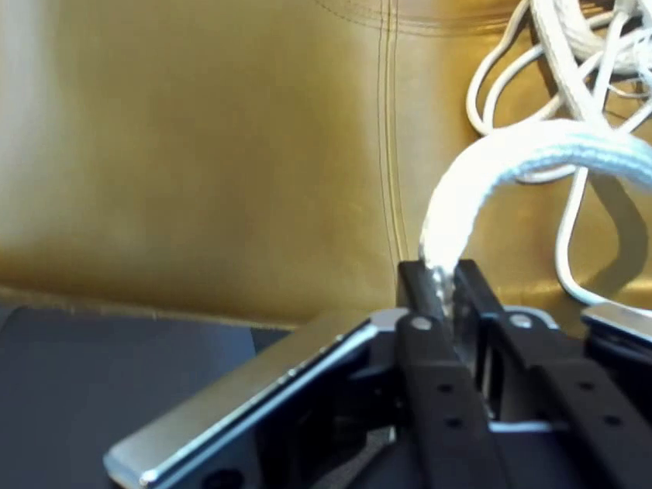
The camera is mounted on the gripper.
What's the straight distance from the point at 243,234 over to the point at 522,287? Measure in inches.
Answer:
around 7.8 in
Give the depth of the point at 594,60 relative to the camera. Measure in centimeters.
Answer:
around 35.1 cm
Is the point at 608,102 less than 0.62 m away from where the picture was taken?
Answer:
yes
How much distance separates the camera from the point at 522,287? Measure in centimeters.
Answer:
around 36.1 cm
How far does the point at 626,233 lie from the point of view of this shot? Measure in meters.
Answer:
around 0.340 m
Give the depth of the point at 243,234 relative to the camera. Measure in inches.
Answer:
around 10.0 in
